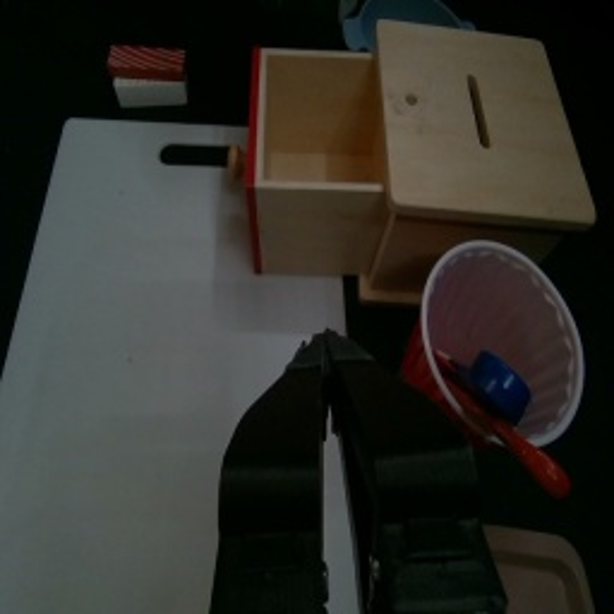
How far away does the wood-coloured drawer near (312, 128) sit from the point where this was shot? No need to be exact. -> 36 centimeters.
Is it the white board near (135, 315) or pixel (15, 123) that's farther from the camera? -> Pixel (15, 123) is farther.
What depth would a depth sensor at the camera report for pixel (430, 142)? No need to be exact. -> I'd say 27 centimeters.
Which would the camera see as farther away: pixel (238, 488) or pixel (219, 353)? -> pixel (219, 353)
